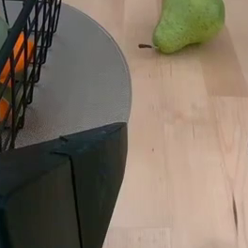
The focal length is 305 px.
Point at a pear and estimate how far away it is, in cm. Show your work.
Location: (187, 15)
Edge pixels: (161, 8), (217, 35)
Size in pixels = √((217 - 161)² + (35 - 8)²) = 62 px
Physical size ≈ 7.4 cm
Depth = focal length × physical size / size in pixels = 305 × 7.4 / 62 = 36.4 cm
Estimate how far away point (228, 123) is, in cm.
29.9
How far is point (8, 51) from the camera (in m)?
0.15
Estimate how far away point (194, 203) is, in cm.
22.4
